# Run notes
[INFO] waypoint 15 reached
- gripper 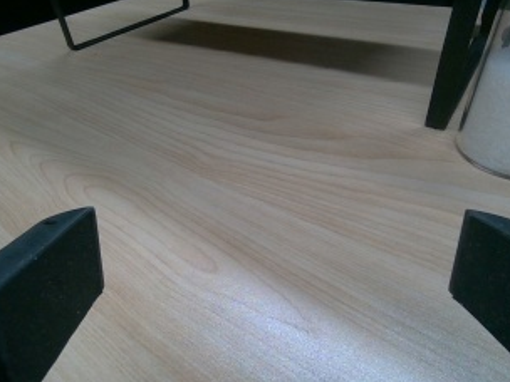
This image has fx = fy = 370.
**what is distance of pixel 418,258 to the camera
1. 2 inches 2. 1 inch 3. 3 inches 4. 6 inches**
4

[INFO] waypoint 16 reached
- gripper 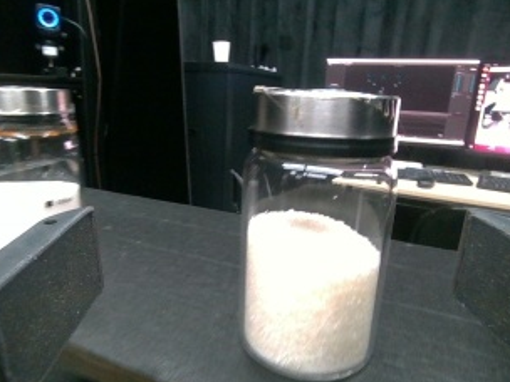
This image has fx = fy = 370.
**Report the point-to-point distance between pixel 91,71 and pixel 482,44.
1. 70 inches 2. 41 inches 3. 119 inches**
1

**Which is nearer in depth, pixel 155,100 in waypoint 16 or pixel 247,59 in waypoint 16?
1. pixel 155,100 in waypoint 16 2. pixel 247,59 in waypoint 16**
1

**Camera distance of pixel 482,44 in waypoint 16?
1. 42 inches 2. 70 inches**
2

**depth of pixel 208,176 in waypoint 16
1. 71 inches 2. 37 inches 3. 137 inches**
1

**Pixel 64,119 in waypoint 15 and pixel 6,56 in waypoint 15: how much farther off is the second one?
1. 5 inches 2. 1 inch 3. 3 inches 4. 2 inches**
1

